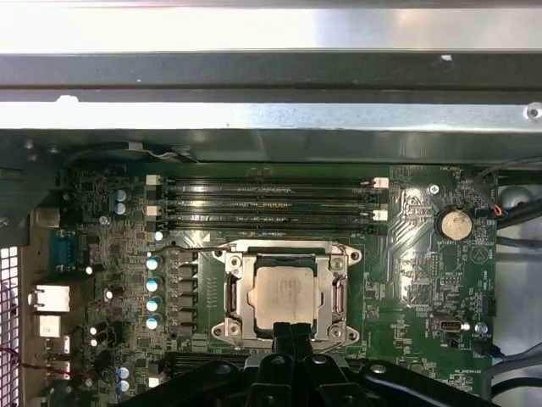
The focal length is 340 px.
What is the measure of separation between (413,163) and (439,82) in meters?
0.16

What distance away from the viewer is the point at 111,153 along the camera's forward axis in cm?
20.9

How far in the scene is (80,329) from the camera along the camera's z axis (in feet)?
0.77

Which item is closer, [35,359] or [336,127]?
[336,127]

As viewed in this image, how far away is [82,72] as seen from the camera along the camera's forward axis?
84 mm

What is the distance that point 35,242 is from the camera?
215 millimetres

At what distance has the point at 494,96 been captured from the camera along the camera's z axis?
8.1 cm

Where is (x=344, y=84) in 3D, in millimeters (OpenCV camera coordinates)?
(18, -30, 82)

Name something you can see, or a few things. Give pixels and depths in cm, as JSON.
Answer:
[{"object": "cpu cover", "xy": [233, 292], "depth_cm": 23.1}, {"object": "round coin battery", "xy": [455, 224], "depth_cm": 22.2}]

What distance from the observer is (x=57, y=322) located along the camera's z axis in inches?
8.37

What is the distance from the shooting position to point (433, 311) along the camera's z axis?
230mm

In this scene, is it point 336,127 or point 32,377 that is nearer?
point 336,127

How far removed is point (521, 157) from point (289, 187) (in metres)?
0.14

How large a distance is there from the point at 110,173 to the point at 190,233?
7.1cm

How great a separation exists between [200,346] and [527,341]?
0.23m

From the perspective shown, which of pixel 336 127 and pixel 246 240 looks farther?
pixel 246 240

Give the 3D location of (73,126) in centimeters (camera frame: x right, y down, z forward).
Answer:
(-5.0, -2.1, 8.6)

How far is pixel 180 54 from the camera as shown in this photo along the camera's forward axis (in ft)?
0.27
